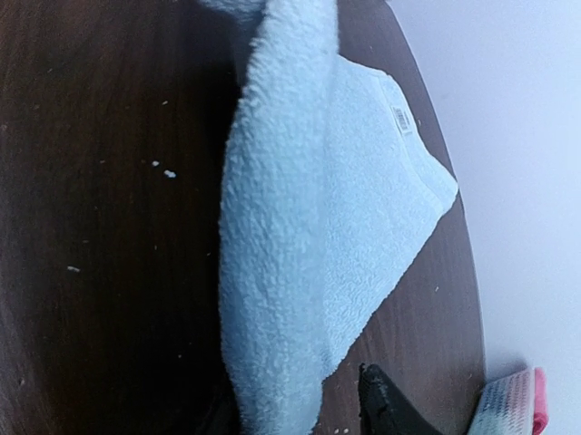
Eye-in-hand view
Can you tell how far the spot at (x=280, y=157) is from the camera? 3.0 inches.
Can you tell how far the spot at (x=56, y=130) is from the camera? 3.1 inches.
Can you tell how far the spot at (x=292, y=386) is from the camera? 3.1 inches.
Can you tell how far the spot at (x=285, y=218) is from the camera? 3.1 inches.
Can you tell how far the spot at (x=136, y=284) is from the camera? 3.6 inches.
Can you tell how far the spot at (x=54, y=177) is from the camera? 3.0 inches.
